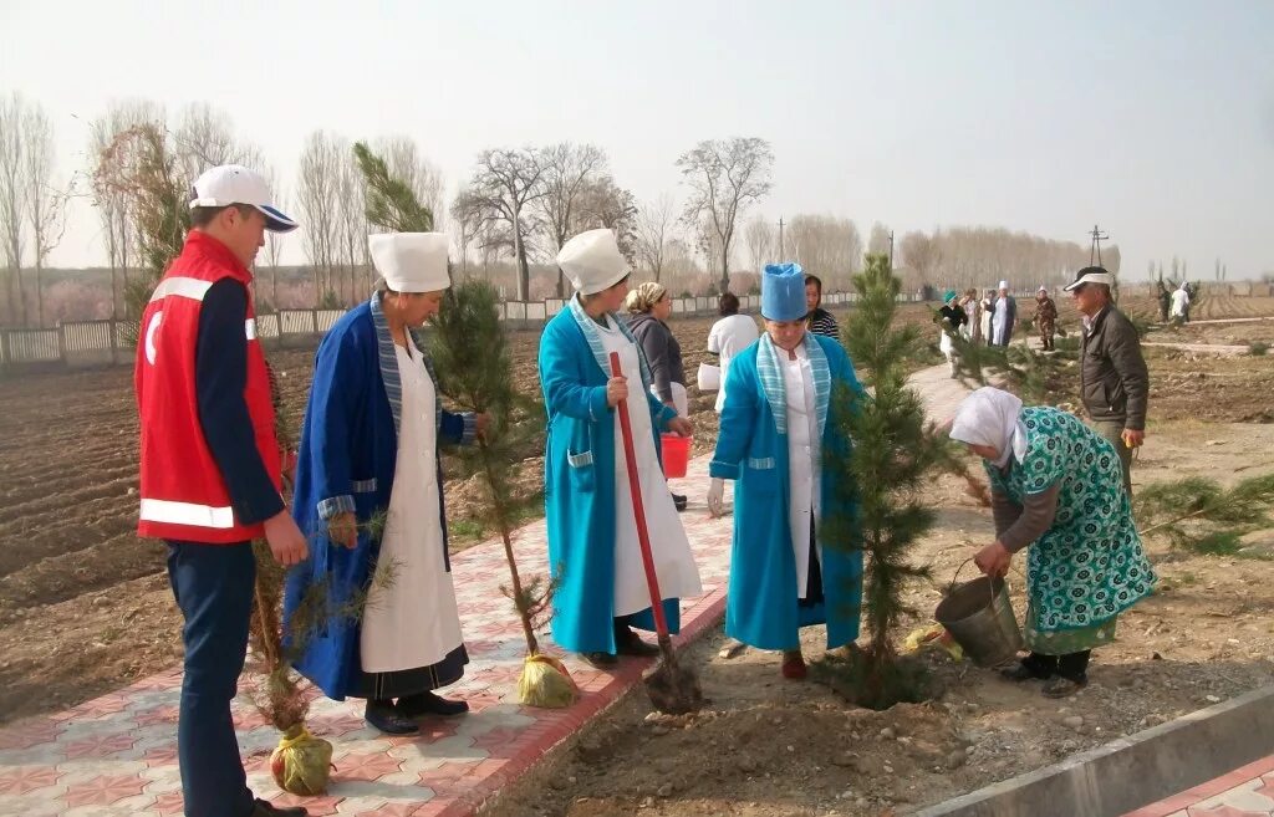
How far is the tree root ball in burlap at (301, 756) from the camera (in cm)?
370.1
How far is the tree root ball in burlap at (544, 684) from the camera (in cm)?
454.7
